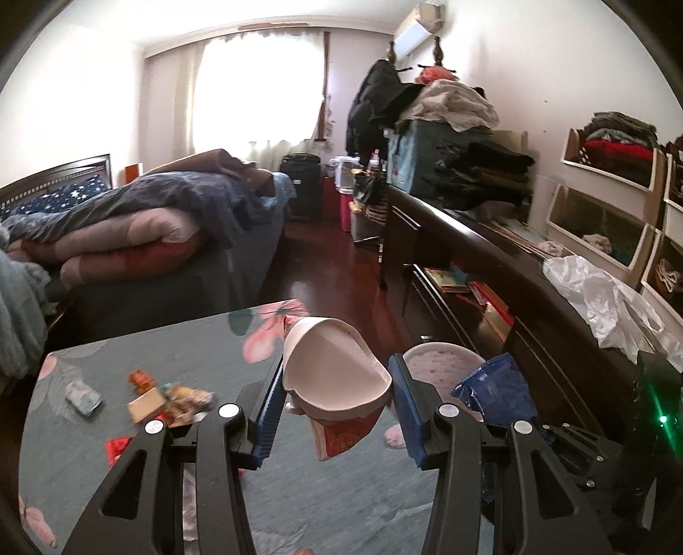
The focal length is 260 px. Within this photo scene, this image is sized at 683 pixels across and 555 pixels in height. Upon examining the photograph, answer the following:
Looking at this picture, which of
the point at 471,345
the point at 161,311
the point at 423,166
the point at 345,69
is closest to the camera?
the point at 161,311

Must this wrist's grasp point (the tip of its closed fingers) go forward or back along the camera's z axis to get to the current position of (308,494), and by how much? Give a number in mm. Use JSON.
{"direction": "forward", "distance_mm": 68}

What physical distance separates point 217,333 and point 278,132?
2.94m

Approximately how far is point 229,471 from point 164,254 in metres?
0.61

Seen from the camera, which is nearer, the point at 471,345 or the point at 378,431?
the point at 378,431

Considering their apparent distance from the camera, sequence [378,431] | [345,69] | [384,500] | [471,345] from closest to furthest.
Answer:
[384,500], [378,431], [471,345], [345,69]

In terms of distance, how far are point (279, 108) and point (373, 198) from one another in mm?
1855

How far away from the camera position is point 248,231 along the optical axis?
37.51 inches

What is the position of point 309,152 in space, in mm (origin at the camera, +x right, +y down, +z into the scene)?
(-329, -1641, 2727)

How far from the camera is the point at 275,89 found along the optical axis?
2.27 meters

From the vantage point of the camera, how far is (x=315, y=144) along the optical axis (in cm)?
270.4

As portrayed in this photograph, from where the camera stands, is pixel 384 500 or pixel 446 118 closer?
pixel 384 500

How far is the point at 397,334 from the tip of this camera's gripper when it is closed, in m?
1.20

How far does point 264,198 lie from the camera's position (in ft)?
3.83

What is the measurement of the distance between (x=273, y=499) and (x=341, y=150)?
321.2 cm

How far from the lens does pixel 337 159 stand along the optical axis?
2319mm

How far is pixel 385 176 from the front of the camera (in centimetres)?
168.5

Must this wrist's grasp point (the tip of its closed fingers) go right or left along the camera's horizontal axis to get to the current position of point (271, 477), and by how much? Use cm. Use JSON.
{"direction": "left", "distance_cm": 6.7}

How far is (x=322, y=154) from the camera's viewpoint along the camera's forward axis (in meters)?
2.77

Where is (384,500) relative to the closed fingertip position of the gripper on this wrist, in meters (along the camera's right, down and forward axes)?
(0.046, 0.169, 0.063)

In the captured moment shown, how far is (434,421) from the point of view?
0.228 ft

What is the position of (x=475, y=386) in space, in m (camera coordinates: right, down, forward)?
(0.120, 0.081, 0.193)

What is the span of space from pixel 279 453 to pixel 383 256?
140.8 centimetres

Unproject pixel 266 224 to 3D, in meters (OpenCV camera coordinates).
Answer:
(-0.369, -0.354, 1.287)

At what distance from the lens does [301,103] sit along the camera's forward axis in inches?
94.82

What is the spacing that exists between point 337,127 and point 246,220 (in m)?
2.46

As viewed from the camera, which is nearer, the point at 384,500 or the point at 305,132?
the point at 384,500
